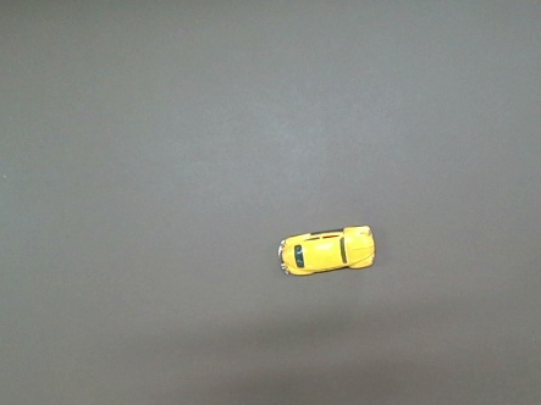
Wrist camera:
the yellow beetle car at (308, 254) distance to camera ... 0.53 m
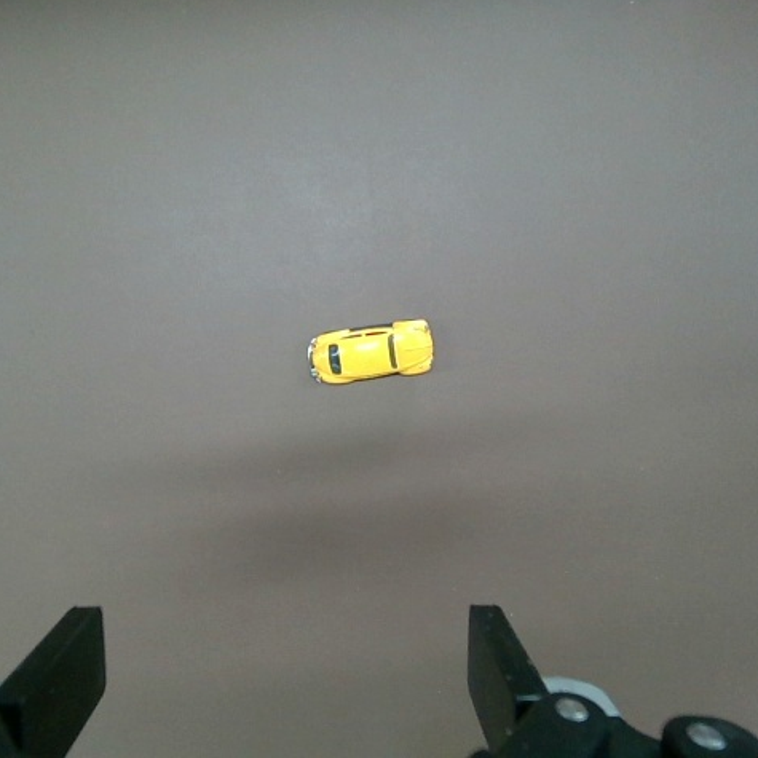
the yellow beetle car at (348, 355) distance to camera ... 0.53 m
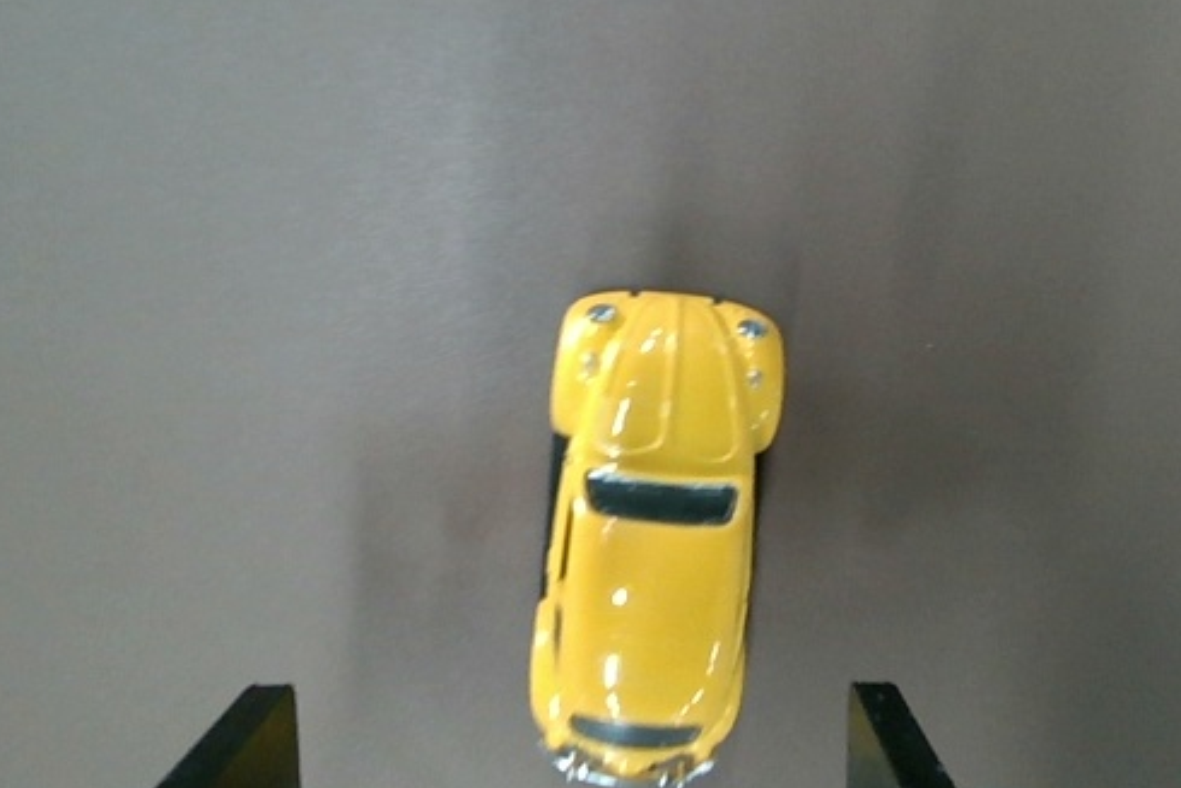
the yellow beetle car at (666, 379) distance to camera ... 0.18 m
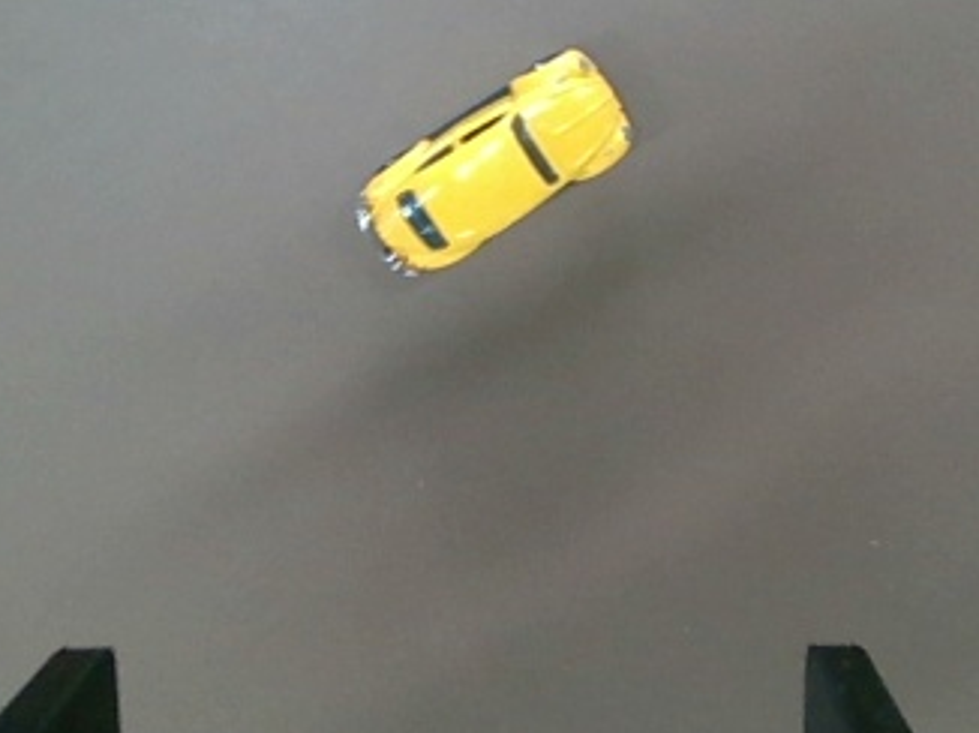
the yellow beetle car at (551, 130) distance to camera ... 0.44 m
